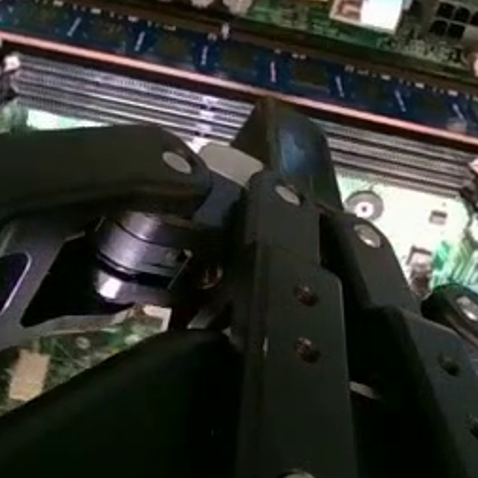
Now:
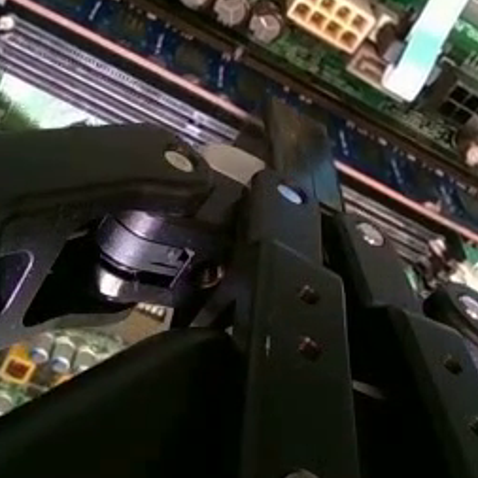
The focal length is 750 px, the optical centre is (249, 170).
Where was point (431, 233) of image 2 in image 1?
[464, 154]
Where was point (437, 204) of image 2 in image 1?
[458, 125]
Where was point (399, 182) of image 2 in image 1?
[404, 111]
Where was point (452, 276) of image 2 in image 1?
out of view
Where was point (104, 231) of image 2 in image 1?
on the gripper
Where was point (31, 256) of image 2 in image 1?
on the gripper
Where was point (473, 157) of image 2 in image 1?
out of view
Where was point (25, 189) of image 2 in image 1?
on the gripper
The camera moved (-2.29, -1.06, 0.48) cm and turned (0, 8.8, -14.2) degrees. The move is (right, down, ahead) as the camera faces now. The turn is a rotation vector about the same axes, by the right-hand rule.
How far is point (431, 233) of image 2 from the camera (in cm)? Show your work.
Match in image 1: (464, 154)
Lens distortion: small
Corrected for the turn = (464, 154) rotated by (0, -8.8, 14.2) degrees = (342, 192)
Shift in x = 342 − 431 = -89 px
Pixels from centre = 342 − 249 = 93 px
Depth = (focal length × move right − pixels from centre × move ahead) / shift = (750 × (-2.29) − 93 × 0.48) / (-89) = (-1717.5 − 44.64) / (-89) = -1762.14 / (-89) = 19.8 cm
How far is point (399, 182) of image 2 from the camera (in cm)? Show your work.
Match in image 1: (404, 111)
Lens distortion: small
Corrected for the turn = (404, 111) rotated by (0, -8.8, 14.2) degrees = (297, 137)
Shift in x = 297 − 399 = -102 px
Pixels from centre = 297 − 249 = 48 px
Depth = (focal length × move right − pixels from centre × move ahead) / shift = (750 × (-2.29) − 48 × 0.48) / (-102) = (-1717.5 − 23.04) / (-102) = -1740.54 / (-102) = 17.1 cm
